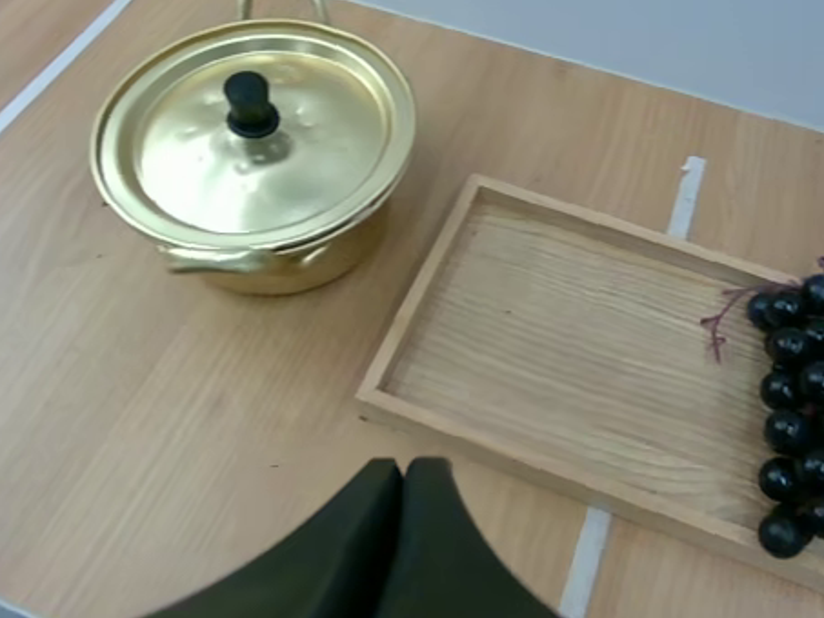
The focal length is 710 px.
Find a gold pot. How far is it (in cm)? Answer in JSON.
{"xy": [193, 246], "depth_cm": 32.9}
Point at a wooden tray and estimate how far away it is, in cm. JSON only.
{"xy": [521, 346], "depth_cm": 38.9}
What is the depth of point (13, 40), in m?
0.514
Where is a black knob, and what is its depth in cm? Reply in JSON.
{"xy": [251, 106], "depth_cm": 35.6}
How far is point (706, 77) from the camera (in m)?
0.493
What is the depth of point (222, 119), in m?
0.376
